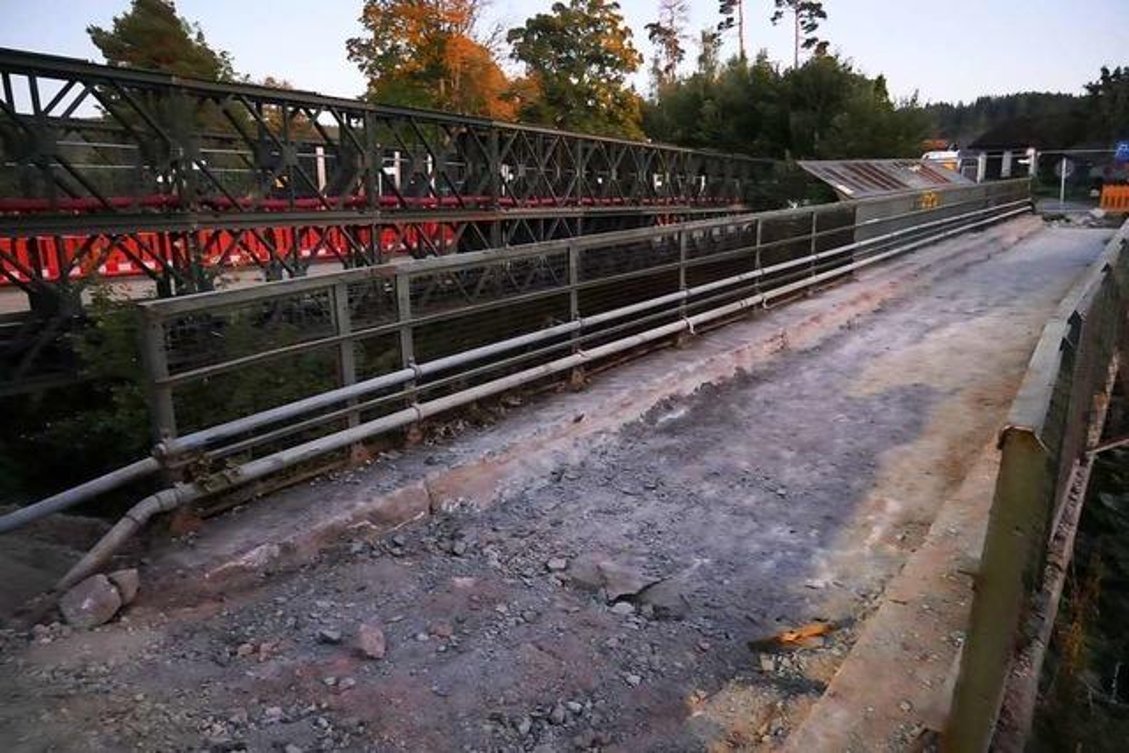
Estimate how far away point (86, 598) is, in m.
3.21
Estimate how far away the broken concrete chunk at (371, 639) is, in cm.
317.4
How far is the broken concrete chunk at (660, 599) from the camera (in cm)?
367.0
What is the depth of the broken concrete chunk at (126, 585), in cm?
332.8
